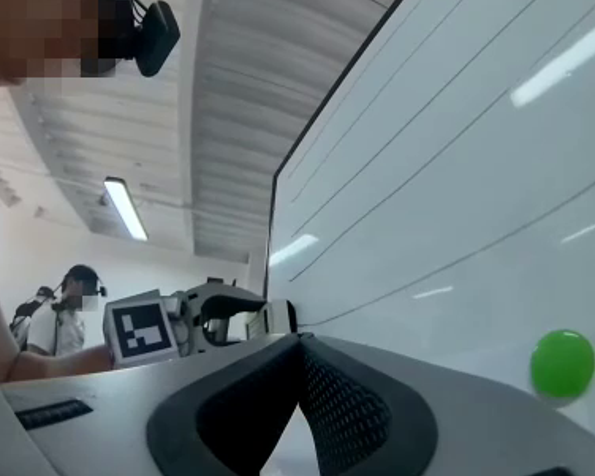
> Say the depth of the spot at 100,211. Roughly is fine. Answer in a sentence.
The depth of the spot at 100,211 is 278 centimetres.
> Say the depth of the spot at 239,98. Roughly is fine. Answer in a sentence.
The depth of the spot at 239,98 is 163 centimetres.
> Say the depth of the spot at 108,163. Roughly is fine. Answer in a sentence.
The depth of the spot at 108,163 is 211 centimetres.
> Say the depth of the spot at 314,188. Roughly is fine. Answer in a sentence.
The depth of the spot at 314,188 is 38 centimetres.
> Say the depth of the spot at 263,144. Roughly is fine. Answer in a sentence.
The depth of the spot at 263,144 is 204 centimetres.
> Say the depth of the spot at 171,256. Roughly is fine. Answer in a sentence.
The depth of the spot at 171,256 is 340 centimetres.
